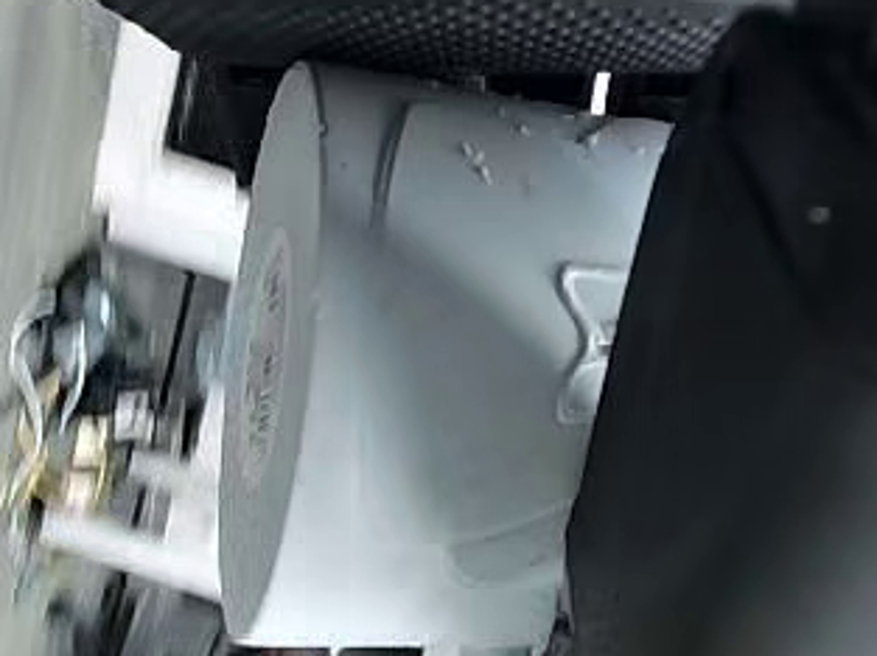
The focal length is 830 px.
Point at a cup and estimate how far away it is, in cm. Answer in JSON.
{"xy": [388, 360], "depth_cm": 7.3}
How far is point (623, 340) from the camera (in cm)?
6.2
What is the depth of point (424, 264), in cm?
7.4
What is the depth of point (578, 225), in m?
0.079
